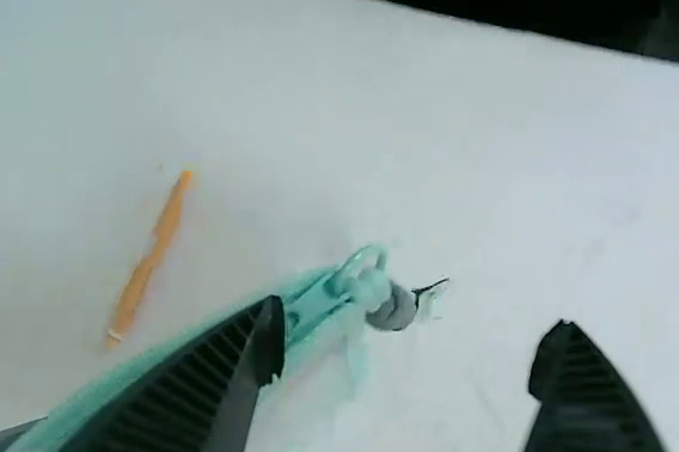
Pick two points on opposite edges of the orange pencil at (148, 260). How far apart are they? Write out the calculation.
Actual size ≈ 12.7 cm
Endpoints: (108, 349), (189, 172)
Size in pixels = sqrt((189 - 108)^2 + (349 - 172)^2) = 195 px
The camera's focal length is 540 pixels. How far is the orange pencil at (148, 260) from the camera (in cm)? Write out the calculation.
Distance = focal length * actual size / size in pixels = 540 * 12.7 / 195 = 35.2 cm
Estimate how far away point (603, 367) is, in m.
0.10
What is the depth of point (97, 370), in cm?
34.0
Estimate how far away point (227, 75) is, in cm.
39.0
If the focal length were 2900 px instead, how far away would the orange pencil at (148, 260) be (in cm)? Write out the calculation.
Distance = focal length * actual size / size in pixels = 2900 * 12.7 / 195 = 188.9 cm
